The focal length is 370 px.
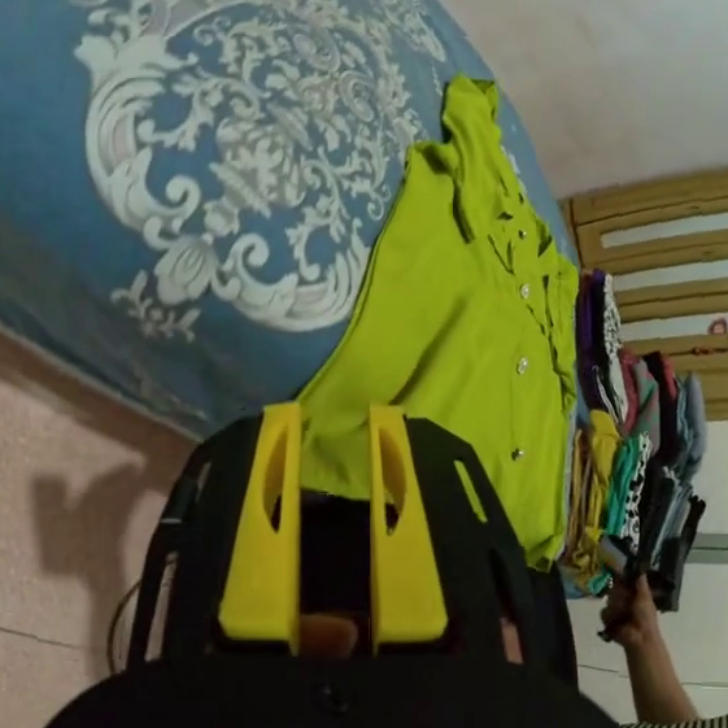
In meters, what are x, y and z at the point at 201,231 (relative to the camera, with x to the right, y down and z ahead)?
(-0.098, -0.085, 0.207)

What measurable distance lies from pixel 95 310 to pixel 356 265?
0.692ft

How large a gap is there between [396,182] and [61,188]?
13.00 inches

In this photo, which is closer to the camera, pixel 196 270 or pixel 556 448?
pixel 196 270

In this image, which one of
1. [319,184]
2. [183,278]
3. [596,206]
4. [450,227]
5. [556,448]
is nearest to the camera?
[183,278]

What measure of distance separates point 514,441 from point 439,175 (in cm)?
39.1

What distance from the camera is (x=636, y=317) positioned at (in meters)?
2.120

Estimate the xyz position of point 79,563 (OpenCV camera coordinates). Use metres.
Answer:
(-0.606, 0.406, 0.546)

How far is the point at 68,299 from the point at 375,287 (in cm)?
25.0

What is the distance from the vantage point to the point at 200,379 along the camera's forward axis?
29.5cm

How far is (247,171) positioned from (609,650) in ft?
7.297

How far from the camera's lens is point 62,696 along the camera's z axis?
405mm

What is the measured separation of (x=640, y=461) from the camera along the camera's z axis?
0.864m

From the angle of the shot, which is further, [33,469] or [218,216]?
[33,469]

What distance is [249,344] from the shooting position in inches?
9.84

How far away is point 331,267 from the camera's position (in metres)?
0.282

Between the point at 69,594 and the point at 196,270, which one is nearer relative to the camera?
the point at 196,270

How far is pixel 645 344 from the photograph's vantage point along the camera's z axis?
1.991m

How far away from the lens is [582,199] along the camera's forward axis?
2.746 m

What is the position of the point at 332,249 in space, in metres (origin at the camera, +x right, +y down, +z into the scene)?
(-0.024, -0.092, 0.289)

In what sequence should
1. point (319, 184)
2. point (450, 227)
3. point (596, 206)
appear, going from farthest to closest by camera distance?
point (596, 206) → point (450, 227) → point (319, 184)

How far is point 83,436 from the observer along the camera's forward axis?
0.610m

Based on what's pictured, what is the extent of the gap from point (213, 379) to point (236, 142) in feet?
0.621
